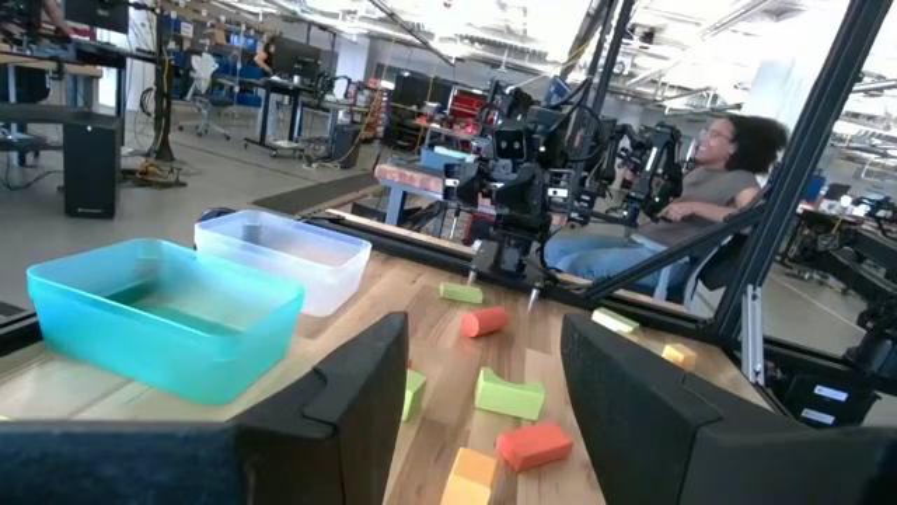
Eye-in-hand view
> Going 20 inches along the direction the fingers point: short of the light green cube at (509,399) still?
no
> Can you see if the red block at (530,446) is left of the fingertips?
no
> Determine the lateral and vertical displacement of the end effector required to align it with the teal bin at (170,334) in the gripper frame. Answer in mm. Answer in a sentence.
The in-plane displacement from the gripper axis to the teal bin at (170,334) amounts to 216 millimeters to the left and 110 millimeters down.
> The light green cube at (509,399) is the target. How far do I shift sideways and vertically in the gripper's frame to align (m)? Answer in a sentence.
Aligning the claw with the light green cube at (509,399) in the tool frame takes 0.04 meters to the right and 0.21 meters down.
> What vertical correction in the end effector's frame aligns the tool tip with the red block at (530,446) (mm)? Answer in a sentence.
The gripper's vertical error to the red block at (530,446), expressed in its own frame, is 217 millimeters down.
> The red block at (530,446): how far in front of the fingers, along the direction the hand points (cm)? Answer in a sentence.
Along the tool axis, the red block at (530,446) sits beyond the tool tip by 20 centimeters.
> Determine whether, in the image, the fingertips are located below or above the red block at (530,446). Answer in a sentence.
In the image, the fingertips are above the red block at (530,446).
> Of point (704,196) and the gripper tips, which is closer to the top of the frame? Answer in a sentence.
Point (704,196) is nearer the top of the frame than the gripper tips.
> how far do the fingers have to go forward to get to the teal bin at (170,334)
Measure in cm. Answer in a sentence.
Along the tool axis, the teal bin at (170,334) sits beyond the tool tip by 19 centimeters.
